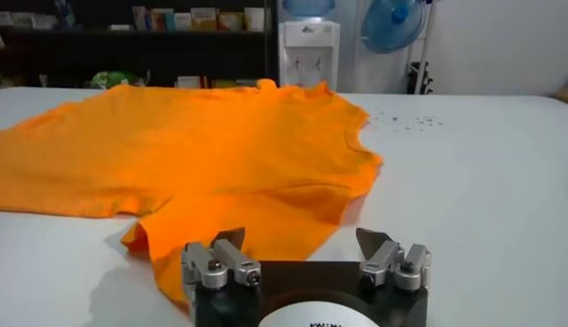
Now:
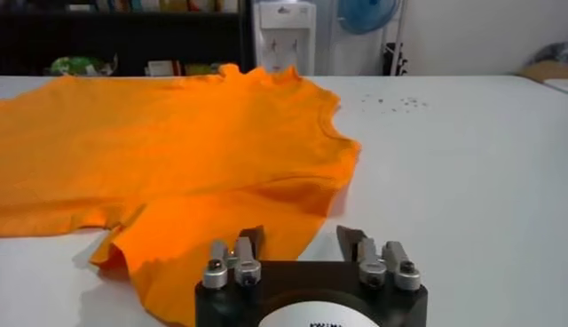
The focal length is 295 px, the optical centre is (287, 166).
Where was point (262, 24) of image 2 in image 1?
[286, 42]
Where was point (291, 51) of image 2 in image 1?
[314, 68]
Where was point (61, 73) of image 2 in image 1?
[99, 86]
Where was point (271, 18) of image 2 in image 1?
[295, 37]
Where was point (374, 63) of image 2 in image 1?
[399, 82]
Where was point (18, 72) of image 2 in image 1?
[62, 85]
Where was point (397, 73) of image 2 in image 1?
[421, 92]
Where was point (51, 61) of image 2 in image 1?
[92, 75]
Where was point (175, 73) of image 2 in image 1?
[202, 87]
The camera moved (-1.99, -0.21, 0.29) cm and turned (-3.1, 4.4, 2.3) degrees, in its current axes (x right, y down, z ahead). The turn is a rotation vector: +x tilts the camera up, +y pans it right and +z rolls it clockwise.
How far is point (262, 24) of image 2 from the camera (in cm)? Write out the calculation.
In image 1: (286, 42)
Lens distortion: small
With the camera's turn undone = (286, 42) rotated by (3.1, -4.4, -2.3) degrees = (258, 23)
Shift in x = 258 − 262 = -4 px, too small to triangulate
Estimated depth ≈ 136.6 cm
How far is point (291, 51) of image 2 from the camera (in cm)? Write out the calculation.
In image 1: (314, 68)
Lens distortion: small
With the camera's turn undone = (314, 68) rotated by (3.1, -4.4, -2.3) degrees = (287, 50)
Shift in x = 287 − 291 = -4 px, too small to triangulate
Estimated depth ≈ 145.5 cm
